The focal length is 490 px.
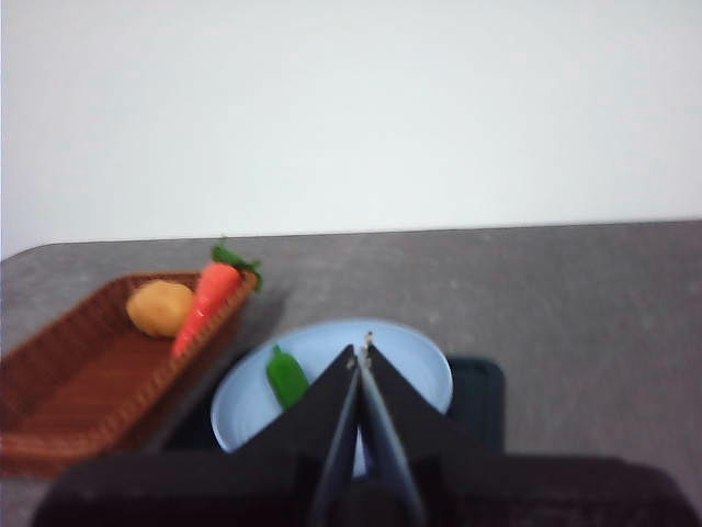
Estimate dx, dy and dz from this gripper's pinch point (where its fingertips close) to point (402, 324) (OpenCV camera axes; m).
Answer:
(0.045, 0.039, 0.419)

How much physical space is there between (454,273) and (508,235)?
136mm

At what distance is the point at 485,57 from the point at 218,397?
53.5 cm

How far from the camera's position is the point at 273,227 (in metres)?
0.84

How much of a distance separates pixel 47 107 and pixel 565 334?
34.48 inches

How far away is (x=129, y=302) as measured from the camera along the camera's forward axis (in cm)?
54.6

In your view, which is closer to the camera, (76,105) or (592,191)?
(592,191)

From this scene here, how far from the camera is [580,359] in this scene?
1.469ft

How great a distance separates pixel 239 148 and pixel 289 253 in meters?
0.19

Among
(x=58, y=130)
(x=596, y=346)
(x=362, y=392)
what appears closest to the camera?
(x=362, y=392)

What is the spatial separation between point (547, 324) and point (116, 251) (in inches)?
28.87

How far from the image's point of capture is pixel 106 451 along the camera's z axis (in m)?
0.35

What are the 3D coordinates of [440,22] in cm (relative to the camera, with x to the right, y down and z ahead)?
(10.5, -31.4, 65.1)

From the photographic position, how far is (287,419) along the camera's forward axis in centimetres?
8.9

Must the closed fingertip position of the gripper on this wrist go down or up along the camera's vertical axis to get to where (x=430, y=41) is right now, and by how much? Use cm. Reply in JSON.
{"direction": "up", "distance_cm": 32.5}

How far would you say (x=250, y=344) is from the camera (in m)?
0.55

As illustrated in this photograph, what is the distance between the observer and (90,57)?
0.79 meters

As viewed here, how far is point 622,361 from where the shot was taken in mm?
436

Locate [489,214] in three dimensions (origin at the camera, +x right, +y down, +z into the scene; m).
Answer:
(0.196, -0.072, 0.748)

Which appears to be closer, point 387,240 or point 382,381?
point 382,381

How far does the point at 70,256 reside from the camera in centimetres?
90.1

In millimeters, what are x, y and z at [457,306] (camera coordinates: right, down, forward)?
(111, 51, 557)

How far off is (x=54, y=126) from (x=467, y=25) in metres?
0.70

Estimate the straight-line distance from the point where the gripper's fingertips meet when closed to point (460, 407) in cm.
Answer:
31.1

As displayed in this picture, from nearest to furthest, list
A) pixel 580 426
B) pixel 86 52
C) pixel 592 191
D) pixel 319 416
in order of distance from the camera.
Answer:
pixel 319 416 < pixel 580 426 < pixel 592 191 < pixel 86 52

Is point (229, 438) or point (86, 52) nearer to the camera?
point (229, 438)

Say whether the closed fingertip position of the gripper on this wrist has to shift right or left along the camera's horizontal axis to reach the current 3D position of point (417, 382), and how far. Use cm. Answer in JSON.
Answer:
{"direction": "right", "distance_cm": 4.9}
